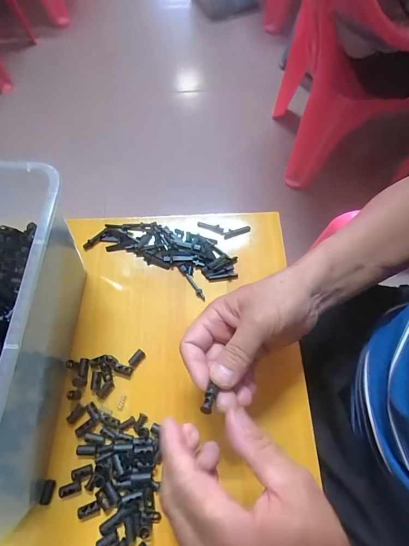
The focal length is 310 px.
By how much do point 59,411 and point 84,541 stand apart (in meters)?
0.111

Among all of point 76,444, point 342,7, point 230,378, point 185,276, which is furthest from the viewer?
point 342,7

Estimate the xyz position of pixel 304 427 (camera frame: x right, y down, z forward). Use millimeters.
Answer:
(98, 152, 306)

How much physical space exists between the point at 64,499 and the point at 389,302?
18.06 inches

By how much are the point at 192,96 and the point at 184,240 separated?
1.341m

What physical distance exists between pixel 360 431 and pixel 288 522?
24.6 cm

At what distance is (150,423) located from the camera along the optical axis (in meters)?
0.309

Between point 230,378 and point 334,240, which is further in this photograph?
point 334,240

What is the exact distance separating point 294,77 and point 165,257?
102.7 cm

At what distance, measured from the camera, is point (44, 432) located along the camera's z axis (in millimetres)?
299

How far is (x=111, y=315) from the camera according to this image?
14.64 inches

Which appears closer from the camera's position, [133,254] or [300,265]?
[300,265]

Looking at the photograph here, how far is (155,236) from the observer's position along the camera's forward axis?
1.264ft

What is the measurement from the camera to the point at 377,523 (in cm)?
31.9

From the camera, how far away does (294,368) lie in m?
0.329

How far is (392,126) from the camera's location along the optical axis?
1131 mm

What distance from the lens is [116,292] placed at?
0.376 metres

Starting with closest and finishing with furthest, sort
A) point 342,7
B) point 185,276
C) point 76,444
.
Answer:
point 76,444 < point 185,276 < point 342,7

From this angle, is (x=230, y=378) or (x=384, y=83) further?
(x=384, y=83)

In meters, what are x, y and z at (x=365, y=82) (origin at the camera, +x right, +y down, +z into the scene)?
(0.367, -0.435, 0.711)

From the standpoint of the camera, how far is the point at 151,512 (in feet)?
0.916

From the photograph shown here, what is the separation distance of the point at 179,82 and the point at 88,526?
2.422 meters

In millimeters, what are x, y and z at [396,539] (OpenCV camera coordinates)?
(193, 266, 311)
